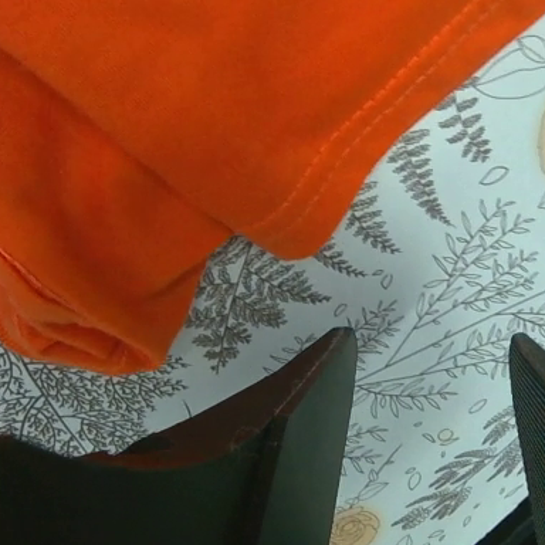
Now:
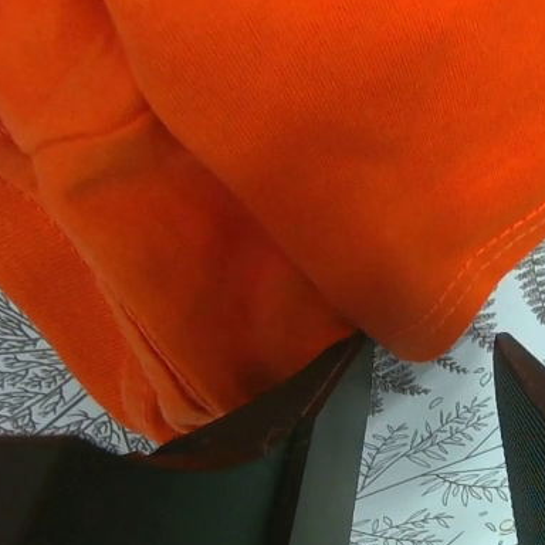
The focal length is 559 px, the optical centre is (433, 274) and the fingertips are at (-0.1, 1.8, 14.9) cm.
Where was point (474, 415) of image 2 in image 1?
[384, 320]
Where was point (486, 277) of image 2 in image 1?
[351, 165]
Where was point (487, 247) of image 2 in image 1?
[341, 131]
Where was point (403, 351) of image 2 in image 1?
[277, 245]
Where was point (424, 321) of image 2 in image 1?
[284, 209]
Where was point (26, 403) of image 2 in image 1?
out of view
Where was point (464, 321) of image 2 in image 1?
[334, 209]
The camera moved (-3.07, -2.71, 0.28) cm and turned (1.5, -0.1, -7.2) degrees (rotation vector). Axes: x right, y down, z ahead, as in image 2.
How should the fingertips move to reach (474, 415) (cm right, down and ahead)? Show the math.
In image 1: (384, 320)
Lens distortion: small
Corrected for the turn = (384, 320) rotated by (-1.5, 0.1, 7.2) degrees = (379, 328)
Parallax in x = 379 - 474 = -95 px
Pixels from centre = 379 - 433 = -54 px
Depth = (focal length * move right - pixels from centre * move ahead) / parallax = (559 * (-3.07) - (-54) * 0.28) / (-95) = (-1716.13 - (-15.12)) / (-95) = -1701.01 / (-95) = 17.9 cm
Right of the camera = (x - centre x) * depth / focal length = (474 - 433) * 17.9 / 559 = 1.3 cm
Down from the camera = (y - centre y) * depth / focal length = (415 - 274) * 17.9 / 559 = 4.5 cm
Offset = (right, down, depth) - fingertips = (1.3, 4.5, 17.9) - (-0.1, 1.8, 14.9) = (1.4, 2.7, 3.0) cm
Between the fingers? no
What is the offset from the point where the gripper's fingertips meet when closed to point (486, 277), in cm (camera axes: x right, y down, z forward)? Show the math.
In image 1: (351, 165)
Lens distortion: small
Corrected for the turn = (351, 165) rotated by (-1.5, 0.1, 7.2) degrees = (366, 171)
Parallax in x = 366 - 486 = -120 px
Pixels from centre = 366 - 433 = -67 px
Depth = (focal length * move right - pixels from centre * move ahead) / parallax = (559 * (-3.07) - (-67) * 0.28) / (-120) = (-1716.13 - (-18.76)) / (-120) = -1697.37 / (-120) = 14.1 cm
Right of the camera = (x - centre x) * depth / focal length = (486 - 433) * 14.1 / 559 = 1.3 cm
Down from the camera = (y - centre y) * depth / focal length = (277 - 274) * 14.1 / 559 = 0.1 cm
Offset = (right, down, depth) - fingertips = (1.3, 0.1, 14.1) - (-0.1, 1.8, 14.9) = (1.4, -1.7, -0.8) cm
Between the fingers? maybe
